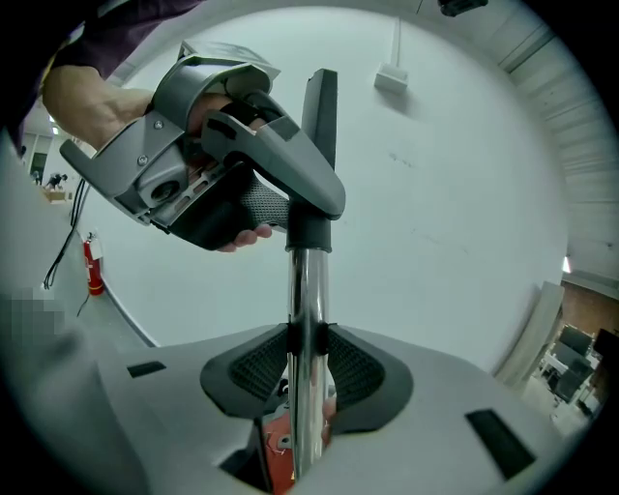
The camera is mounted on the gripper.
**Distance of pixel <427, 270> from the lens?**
29.9 cm

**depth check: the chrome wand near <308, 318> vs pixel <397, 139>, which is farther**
Pixel <397, 139>

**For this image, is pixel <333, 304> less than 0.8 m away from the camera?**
Yes

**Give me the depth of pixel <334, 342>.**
9.2 cm

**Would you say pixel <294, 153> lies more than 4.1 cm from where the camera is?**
Yes

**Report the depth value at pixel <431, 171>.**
26.8 cm

